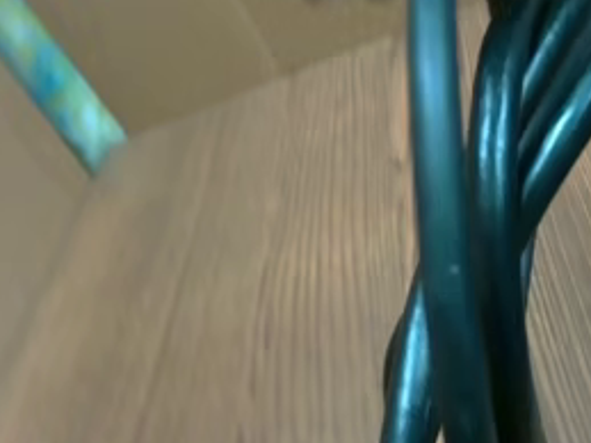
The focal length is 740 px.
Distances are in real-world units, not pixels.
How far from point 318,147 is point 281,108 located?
0.120 m

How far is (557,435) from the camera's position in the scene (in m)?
0.379

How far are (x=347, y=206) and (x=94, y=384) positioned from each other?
0.247 m

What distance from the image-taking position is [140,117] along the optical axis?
94.8 cm

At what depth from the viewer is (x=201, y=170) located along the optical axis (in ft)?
2.642

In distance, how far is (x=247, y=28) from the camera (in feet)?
2.814

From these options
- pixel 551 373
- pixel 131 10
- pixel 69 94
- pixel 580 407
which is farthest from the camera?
pixel 69 94

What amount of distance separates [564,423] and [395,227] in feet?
0.762

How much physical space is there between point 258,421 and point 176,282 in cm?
20.2

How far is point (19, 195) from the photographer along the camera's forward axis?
0.796m

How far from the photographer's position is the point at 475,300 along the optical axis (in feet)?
0.223

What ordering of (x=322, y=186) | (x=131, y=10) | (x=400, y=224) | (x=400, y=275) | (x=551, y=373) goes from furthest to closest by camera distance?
(x=131, y=10)
(x=322, y=186)
(x=400, y=224)
(x=400, y=275)
(x=551, y=373)

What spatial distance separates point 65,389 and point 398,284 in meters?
0.288

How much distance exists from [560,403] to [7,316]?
52.2cm

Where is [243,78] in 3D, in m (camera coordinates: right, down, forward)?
(-0.058, -0.167, 0.899)

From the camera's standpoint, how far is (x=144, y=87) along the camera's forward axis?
0.920 meters

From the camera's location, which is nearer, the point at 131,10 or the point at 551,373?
the point at 551,373

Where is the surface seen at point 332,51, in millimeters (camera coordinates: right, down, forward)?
(45, -195, 865)

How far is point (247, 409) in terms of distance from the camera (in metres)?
0.507

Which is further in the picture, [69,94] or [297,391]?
[69,94]

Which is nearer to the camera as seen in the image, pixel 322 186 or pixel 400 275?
pixel 400 275

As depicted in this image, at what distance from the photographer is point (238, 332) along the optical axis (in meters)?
0.574

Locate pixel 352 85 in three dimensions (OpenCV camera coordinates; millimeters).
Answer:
(63, -143, 790)
